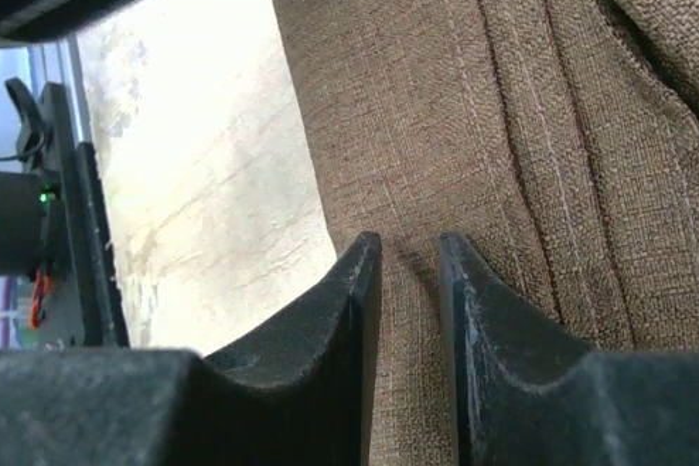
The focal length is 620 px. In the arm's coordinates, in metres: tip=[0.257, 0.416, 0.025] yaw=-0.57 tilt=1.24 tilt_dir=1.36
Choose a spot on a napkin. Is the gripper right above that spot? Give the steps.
Napkin: at (684, 115)
Spot straight below the gripper: (434, 246)
Offset right in the picture ≈ 0.062 m
Offset up in the picture ≈ 0.022 m
Picture right, in the arm's axes = (cos(yaw), sin(yaw)) = (cos(-0.57), sin(-0.57)) = (0.842, -0.540)
Picture up, in the arm's axes = (-sin(yaw), cos(yaw)) = (0.540, 0.842)
Move = offset right · picture right + offset up · picture up = 0.062 · (0.842, -0.540) + 0.022 · (0.540, 0.842) = (0.064, -0.015) m
New position = tip + move = (0.257, 0.416) + (0.064, -0.015) = (0.321, 0.401) m
Length of the move = √(0.064² + (-0.015)²) = 0.066 m
Lined up (within 0.02 m)? 0.066 ≥ 0.02, so no
